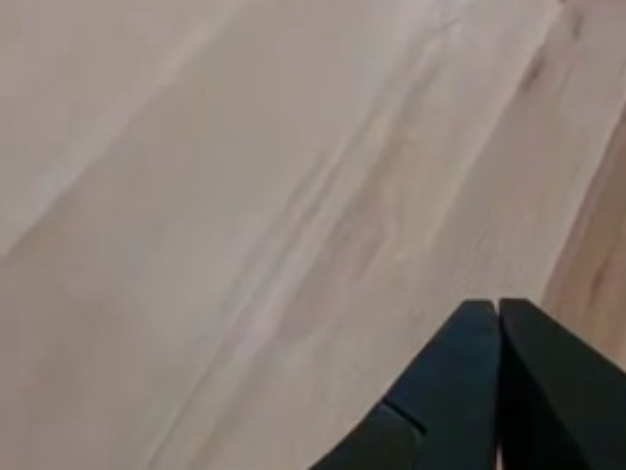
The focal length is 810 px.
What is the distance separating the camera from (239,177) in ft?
0.768

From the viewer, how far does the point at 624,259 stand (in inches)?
11.20

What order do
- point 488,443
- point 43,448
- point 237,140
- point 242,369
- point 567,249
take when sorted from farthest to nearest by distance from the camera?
point 567,249, point 237,140, point 242,369, point 43,448, point 488,443

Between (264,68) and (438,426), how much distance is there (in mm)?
193

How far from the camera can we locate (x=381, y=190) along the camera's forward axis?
9.91 inches

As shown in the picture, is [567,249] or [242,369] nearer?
[242,369]

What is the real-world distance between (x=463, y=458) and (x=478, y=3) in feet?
0.851

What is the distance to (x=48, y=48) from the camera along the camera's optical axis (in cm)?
22.4

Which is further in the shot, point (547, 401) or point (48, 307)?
point (48, 307)

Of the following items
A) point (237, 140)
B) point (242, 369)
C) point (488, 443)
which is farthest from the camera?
point (237, 140)

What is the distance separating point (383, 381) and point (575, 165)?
11.8 cm

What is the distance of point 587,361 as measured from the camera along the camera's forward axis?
0.081m

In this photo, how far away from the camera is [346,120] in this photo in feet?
0.835

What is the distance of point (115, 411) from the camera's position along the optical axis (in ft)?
0.663

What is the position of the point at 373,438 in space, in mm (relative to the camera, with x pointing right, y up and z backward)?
(5, -17, -68)

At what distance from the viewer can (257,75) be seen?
247 millimetres

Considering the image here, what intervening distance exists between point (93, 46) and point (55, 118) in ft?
0.080

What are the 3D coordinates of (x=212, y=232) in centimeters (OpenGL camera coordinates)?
(-2.6, 0.1, -22.6)

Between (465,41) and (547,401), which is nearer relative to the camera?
(547,401)

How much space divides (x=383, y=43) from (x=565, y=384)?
209 millimetres

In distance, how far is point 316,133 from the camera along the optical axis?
249mm

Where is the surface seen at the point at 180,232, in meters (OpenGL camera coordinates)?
(-0.034, 0.001, -0.222)

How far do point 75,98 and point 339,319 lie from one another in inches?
3.65
